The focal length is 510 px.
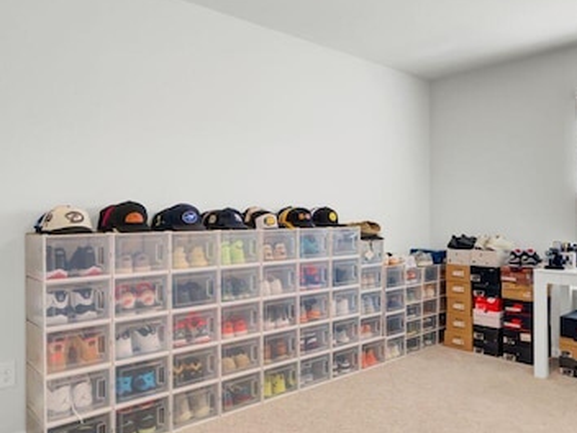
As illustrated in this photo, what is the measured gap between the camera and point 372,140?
462 centimetres

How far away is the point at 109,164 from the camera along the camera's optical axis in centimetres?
320

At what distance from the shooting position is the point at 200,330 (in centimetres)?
312

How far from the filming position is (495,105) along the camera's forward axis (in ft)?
14.8

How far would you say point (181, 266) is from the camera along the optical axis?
3.04 meters

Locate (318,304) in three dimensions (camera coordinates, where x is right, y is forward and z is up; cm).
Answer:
(23, 365, -63)

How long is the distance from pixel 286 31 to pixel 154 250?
78.2 inches

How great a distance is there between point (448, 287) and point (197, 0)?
2.99 meters

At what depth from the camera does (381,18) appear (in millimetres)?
3613

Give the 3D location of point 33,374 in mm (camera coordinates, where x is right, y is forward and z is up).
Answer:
(-1264, 2808, -805)

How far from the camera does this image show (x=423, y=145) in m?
5.07

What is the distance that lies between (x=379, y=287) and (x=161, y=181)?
183 cm

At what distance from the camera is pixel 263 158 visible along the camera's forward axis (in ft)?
12.7

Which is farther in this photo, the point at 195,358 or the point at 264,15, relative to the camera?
the point at 264,15

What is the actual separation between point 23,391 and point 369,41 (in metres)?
3.28

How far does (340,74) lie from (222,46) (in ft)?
3.71

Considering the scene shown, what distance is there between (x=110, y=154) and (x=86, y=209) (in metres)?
0.35

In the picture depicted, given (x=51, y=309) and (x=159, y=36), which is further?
(x=159, y=36)

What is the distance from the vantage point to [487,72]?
15.0 feet

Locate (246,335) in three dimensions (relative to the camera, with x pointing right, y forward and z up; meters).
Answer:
(-0.24, 3.26, -0.74)

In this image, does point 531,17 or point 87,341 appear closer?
point 87,341
